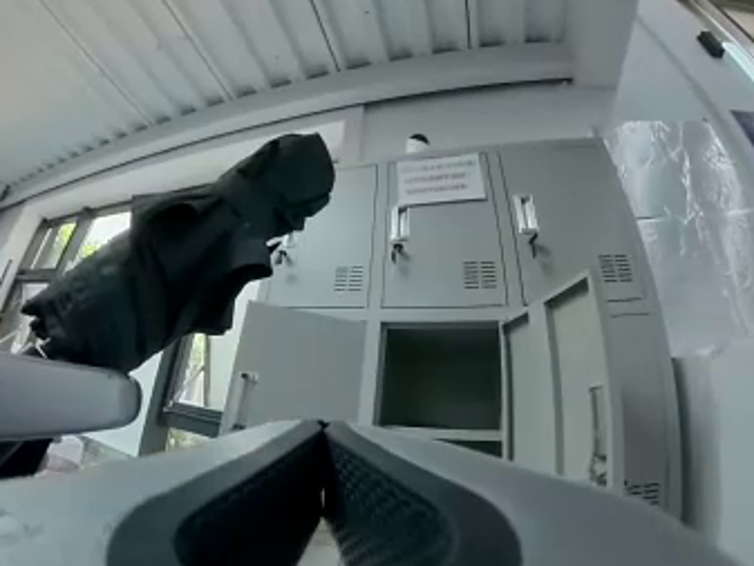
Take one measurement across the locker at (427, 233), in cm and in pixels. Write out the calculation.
Physical size ≈ 25.1 cm
Opposite edges: (386, 236), (498, 230)
Size in pixels = √((498 - 386)² + (236 - 230)²) = 112 px
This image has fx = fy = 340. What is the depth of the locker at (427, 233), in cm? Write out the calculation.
Depth = focal length × physical size / size in pixels = 340 × 25.1 / 112 = 76.2 cm
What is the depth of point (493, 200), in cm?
74.2
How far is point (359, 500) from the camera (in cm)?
8.1
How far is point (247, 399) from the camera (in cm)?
59.3
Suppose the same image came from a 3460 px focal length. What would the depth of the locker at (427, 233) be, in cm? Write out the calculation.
Depth = focal length × physical size / size in pixels = 3460 × 25.1 / 112 = 775.4 cm
